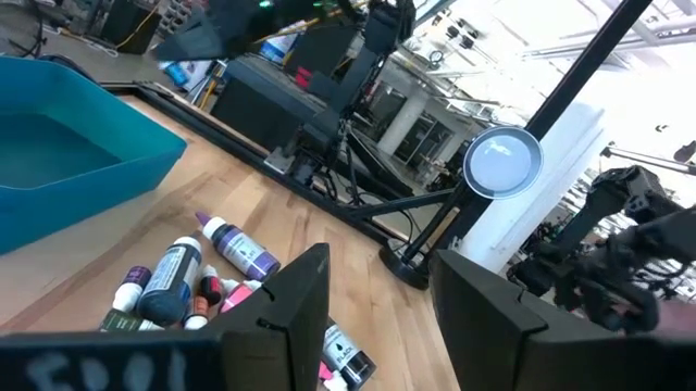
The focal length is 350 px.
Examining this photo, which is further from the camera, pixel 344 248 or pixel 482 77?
pixel 482 77

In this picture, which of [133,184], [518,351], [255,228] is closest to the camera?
[518,351]

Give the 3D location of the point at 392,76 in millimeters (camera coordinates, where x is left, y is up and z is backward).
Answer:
(-437, 1304, -3735)

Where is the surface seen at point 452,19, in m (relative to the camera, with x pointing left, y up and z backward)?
(-1.112, 1.965, -3.810)

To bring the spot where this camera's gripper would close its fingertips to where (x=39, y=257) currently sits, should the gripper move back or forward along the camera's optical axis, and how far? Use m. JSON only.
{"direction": "forward", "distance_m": 0.135}

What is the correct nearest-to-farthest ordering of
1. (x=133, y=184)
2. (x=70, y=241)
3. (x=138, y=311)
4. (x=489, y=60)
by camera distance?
(x=138, y=311) < (x=70, y=241) < (x=133, y=184) < (x=489, y=60)

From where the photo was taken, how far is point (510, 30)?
375.5cm

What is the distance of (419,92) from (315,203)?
3.33 m

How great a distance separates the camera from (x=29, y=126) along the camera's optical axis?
41.3 cm

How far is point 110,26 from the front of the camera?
2.91 m

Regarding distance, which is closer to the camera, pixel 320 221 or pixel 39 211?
pixel 39 211

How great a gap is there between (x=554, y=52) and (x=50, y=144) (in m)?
4.38

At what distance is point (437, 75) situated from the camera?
3.88 meters

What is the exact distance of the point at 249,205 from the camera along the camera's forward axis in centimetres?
51.9

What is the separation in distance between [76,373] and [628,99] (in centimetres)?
426.8

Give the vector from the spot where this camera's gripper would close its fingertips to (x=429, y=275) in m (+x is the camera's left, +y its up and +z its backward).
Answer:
(-0.131, -0.118, -0.525)

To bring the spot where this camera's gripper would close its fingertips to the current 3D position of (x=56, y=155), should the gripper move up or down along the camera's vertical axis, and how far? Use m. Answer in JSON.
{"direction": "up", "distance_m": 0.068}

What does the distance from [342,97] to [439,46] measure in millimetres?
3701

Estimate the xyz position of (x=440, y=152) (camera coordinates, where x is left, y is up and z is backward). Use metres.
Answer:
(-0.909, 0.471, -3.555)

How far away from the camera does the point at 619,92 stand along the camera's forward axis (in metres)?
3.29

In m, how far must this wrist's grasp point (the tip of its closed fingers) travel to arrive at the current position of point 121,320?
0.21

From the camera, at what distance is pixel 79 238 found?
0.28 m

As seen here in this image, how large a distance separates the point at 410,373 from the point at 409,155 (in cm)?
324.0

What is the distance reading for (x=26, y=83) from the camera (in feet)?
1.30

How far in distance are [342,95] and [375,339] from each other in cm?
45.1

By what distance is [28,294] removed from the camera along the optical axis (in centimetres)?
21.6

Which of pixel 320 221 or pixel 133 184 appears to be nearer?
pixel 133 184
